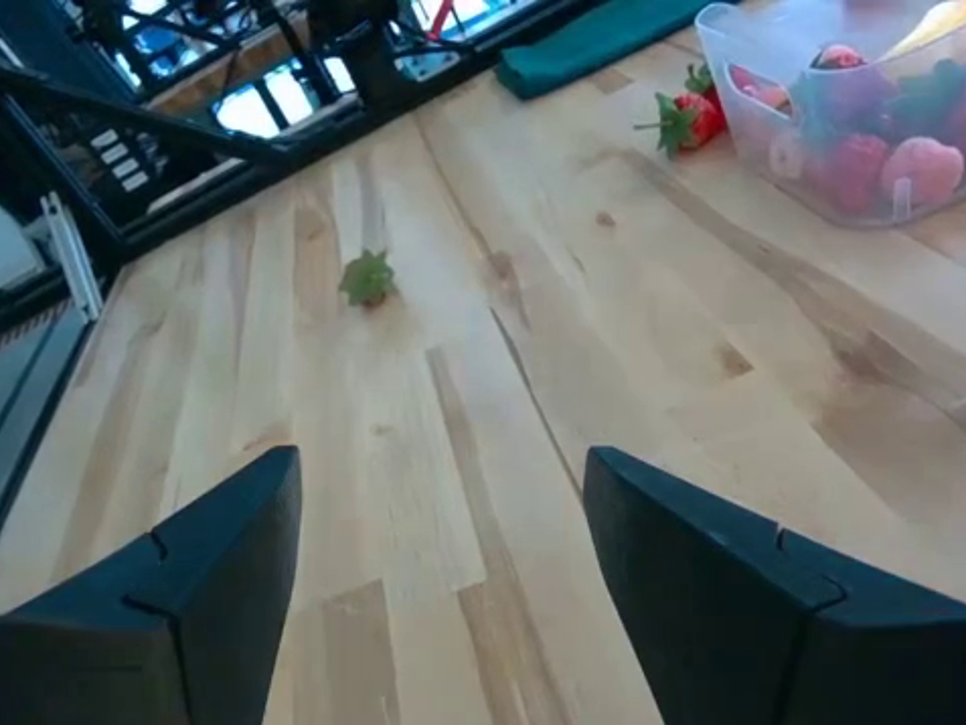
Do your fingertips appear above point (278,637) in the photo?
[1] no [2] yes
[2]

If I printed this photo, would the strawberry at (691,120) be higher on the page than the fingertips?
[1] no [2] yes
[2]

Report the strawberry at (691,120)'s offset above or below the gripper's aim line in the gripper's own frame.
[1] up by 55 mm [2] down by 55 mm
[1]

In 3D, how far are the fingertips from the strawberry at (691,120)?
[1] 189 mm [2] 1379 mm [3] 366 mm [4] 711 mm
[3]

